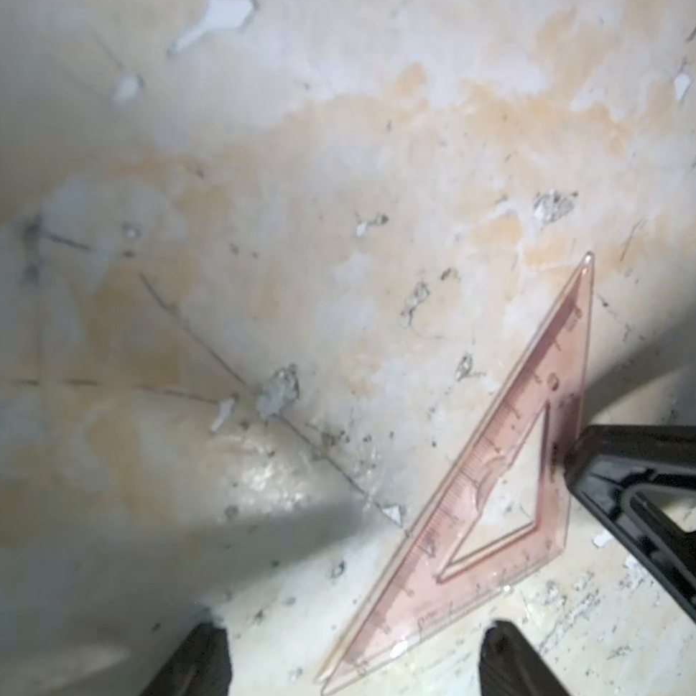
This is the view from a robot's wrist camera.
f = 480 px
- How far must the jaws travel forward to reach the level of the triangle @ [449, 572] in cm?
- about 2.7 centimeters
